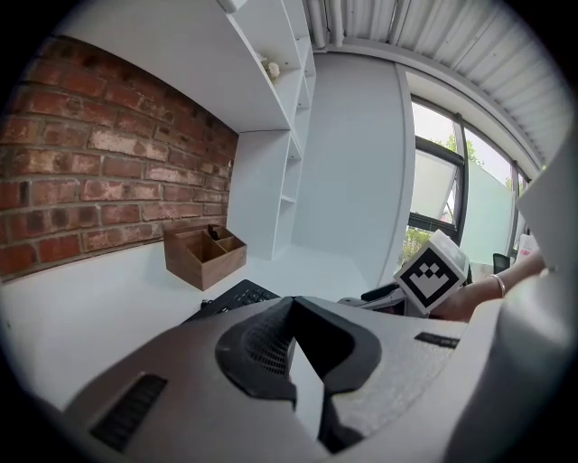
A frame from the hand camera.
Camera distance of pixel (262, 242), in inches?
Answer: 20.6
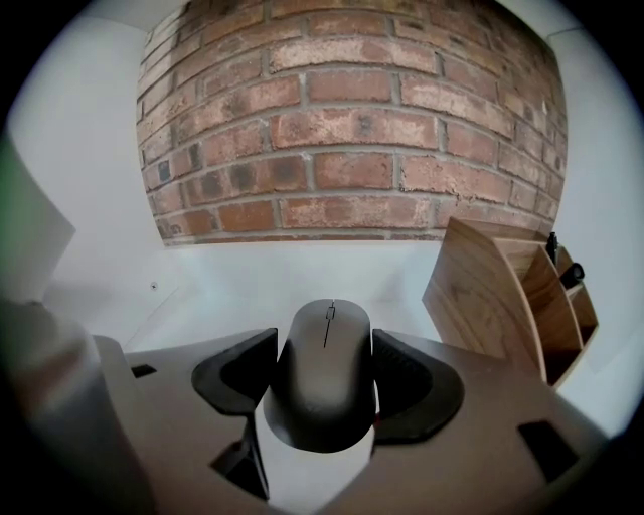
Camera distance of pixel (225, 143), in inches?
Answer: 6.9
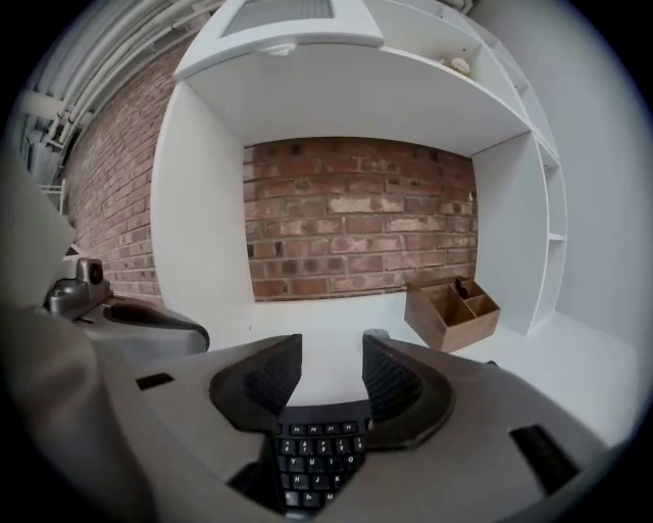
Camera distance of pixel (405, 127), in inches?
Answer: 11.0
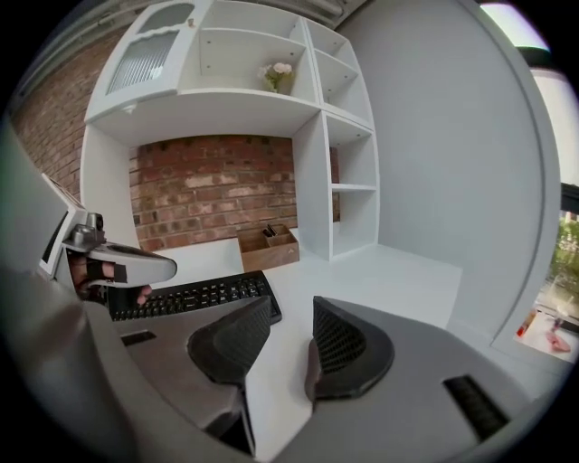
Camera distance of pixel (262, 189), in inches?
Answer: 24.5
